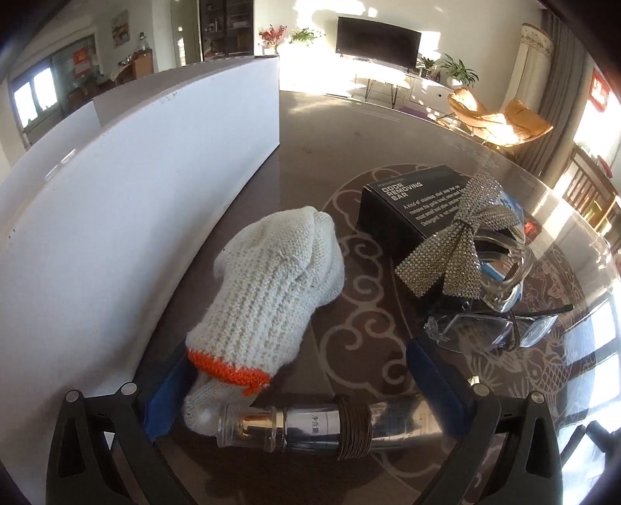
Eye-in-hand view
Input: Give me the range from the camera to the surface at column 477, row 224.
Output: 0.099m
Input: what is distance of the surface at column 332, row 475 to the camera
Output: 0.081m
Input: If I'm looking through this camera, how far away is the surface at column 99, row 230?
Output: 0.068m
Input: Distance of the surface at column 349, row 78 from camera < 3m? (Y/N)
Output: Y
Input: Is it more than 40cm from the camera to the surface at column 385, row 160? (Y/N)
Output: N
